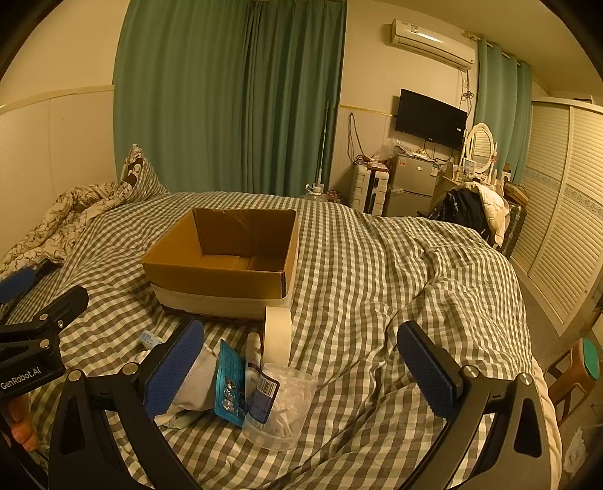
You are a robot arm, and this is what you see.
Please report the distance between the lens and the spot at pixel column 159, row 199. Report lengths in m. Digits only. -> 0.686
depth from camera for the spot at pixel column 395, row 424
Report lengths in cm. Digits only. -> 16.5
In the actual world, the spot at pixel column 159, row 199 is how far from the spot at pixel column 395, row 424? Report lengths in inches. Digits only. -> 33.8
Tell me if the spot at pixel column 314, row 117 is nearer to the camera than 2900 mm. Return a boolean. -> true
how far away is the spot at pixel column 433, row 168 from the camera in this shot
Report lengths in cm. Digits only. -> 166.0
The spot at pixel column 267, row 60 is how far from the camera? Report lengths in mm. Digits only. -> 1734
